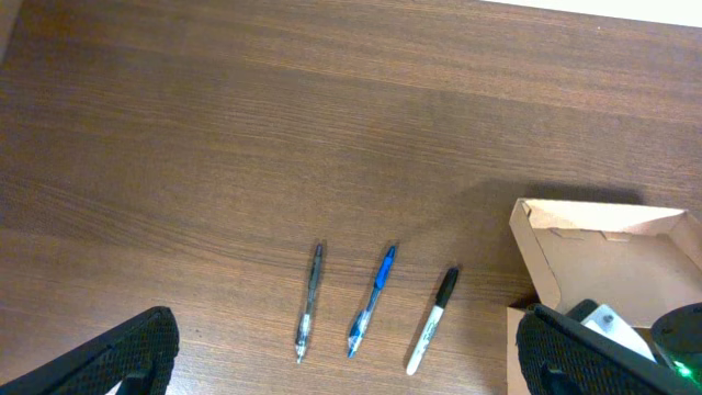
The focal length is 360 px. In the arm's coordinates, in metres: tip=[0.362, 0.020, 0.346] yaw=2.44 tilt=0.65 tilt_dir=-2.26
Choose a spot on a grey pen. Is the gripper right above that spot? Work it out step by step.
Grey pen: at (305, 319)
Where the gripper would land: (354, 279)
Gap right in the image ≈ -0.059 m
Gap up in the image ≈ -0.049 m
Image right, in the arm's axes = (cos(yaw), sin(yaw)) = (cos(2.44), sin(2.44)) = (-0.764, 0.645)
Image up, in the arm's axes = (-sin(yaw), cos(yaw)) = (-0.645, -0.764)
Move = gap right * image right + gap up * image up = -0.059 * (-0.764, 0.645) + (-0.049) * (-0.645, -0.764) = (0.077, -0.001) m
New position = tip + move = (0.362, 0.020) + (0.077, -0.001) = (0.439, 0.019) m
Distance to move = sqrt(0.077^2 + (-0.001)^2) = 0.077 m
Lined up (within 0.02 m)? 0.077 >= 0.02, so no
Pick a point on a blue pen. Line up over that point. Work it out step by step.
Blue pen: at (359, 327)
Where the gripper would land: (354, 279)
Gap right in the image ≈ 0.007 m
Gap up in the image ≈ -0.057 m
Image right, in the arm's axes = (cos(yaw), sin(yaw)) = (cos(2.44), sin(2.44)) = (-0.764, 0.645)
Image up, in the arm's axes = (-sin(yaw), cos(yaw)) = (-0.645, -0.764)
Move = gap right * image right + gap up * image up = 0.007 * (-0.764, 0.645) + (-0.057) * (-0.645, -0.764) = (0.031, 0.048) m
New position = tip + move = (0.362, 0.020) + (0.031, 0.048) = (0.393, 0.068) m
Distance to move = sqrt(0.031^2 + 0.048^2) = 0.057 m
Lined up before the move (within 0.02 m)? 0.057 >= 0.02, so no
